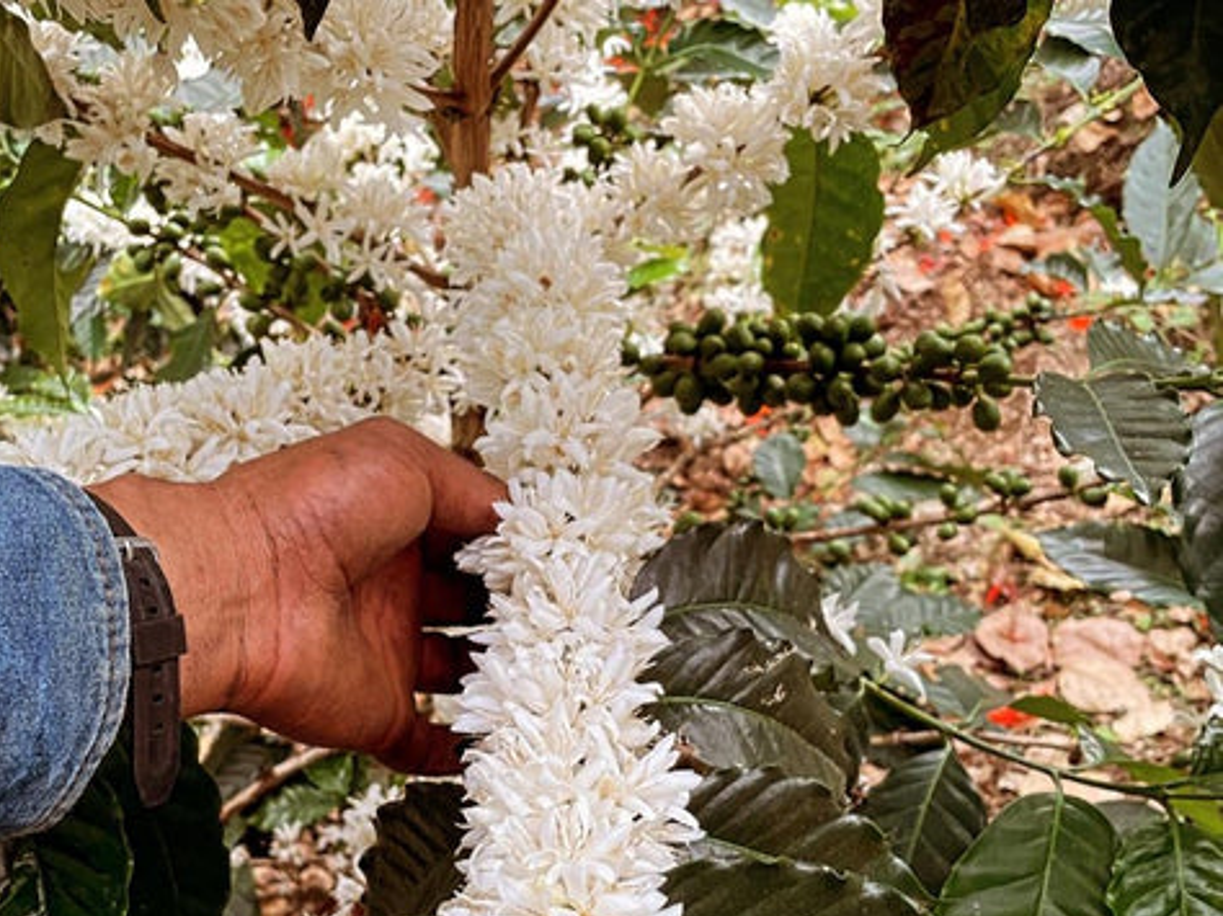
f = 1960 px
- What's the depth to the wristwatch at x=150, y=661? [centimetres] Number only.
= 54.8
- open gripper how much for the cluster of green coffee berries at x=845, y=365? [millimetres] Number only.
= 41
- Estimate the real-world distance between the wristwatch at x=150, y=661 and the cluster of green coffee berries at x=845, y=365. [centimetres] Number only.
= 32.5
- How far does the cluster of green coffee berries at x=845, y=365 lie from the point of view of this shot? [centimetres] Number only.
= 75.1
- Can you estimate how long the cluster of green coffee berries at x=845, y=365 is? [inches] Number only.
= 6.1
